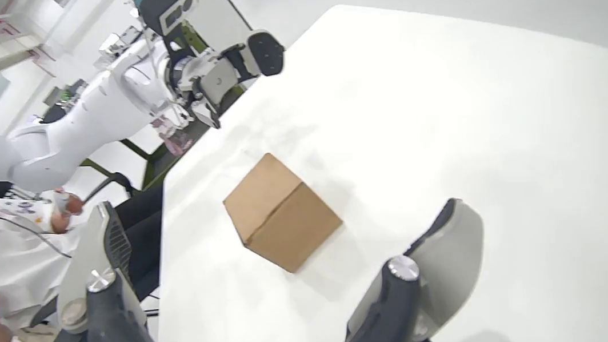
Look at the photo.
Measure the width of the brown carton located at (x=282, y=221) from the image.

11.1 cm

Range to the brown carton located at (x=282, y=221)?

26.5 cm

